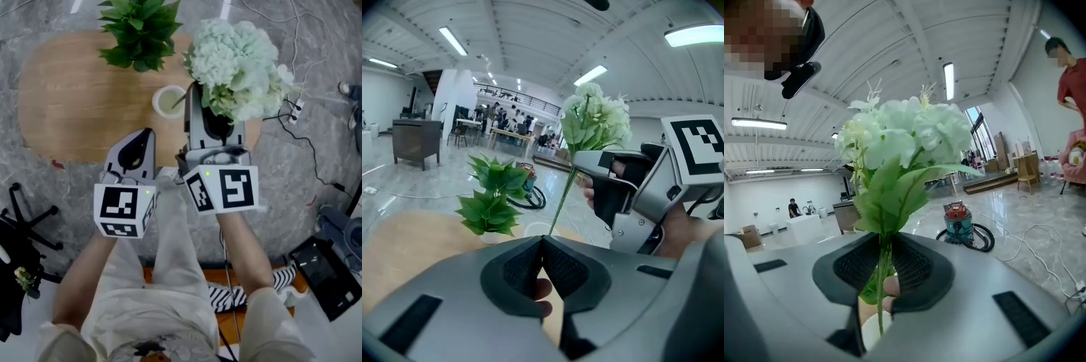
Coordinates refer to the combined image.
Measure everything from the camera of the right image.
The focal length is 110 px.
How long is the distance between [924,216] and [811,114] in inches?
136.53

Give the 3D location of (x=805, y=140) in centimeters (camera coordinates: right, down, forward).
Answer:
(-302.8, -129.4, 233.0)

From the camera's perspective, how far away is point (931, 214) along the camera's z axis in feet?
7.54

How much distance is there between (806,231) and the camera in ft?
5.83

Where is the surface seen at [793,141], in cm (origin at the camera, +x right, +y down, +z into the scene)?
(-317.5, -119.3, 198.2)

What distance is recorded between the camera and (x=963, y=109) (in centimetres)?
303.8

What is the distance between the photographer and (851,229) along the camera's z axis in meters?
1.94

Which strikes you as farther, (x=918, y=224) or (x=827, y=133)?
(x=827, y=133)

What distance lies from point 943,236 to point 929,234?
0.714 feet

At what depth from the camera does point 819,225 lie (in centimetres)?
214.2

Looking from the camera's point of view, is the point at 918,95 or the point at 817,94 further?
the point at 918,95

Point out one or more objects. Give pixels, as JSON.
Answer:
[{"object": "flowers", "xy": [901, 151]}]

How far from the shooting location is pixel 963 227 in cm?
108.5

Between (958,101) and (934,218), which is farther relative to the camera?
(958,101)

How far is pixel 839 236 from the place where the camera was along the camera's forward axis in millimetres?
1955

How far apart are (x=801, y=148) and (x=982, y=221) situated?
16.751 feet

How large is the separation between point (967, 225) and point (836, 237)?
7.987 ft

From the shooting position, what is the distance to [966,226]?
1.09 metres
